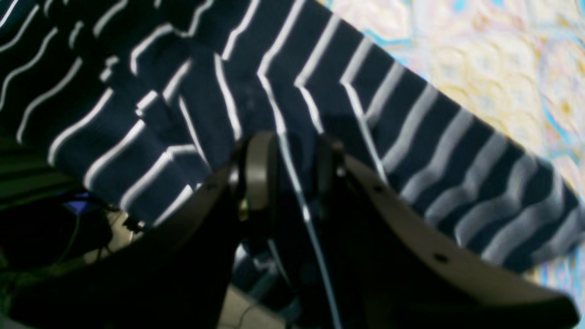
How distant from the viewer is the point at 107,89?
169mm

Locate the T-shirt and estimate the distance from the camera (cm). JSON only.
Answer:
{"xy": [274, 68], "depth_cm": 17.1}

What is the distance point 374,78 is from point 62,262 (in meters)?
1.174

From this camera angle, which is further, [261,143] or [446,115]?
[446,115]

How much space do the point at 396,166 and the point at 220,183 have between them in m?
0.132

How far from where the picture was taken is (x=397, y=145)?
0.174 m

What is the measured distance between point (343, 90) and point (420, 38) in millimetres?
73

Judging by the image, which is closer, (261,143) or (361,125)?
(261,143)

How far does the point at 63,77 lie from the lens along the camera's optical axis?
0.551 feet

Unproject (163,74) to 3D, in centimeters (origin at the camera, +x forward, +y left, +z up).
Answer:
(16.8, 8.8, 6.1)

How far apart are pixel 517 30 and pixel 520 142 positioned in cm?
8.5

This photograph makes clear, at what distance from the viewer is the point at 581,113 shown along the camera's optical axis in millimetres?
197

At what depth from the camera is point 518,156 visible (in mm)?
177

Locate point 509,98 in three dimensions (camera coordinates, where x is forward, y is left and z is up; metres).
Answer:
(0.191, -0.166, 0.052)

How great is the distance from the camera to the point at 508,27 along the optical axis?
7.34 inches

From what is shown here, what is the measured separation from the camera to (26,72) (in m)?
0.166

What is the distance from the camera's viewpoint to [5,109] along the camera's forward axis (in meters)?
0.168
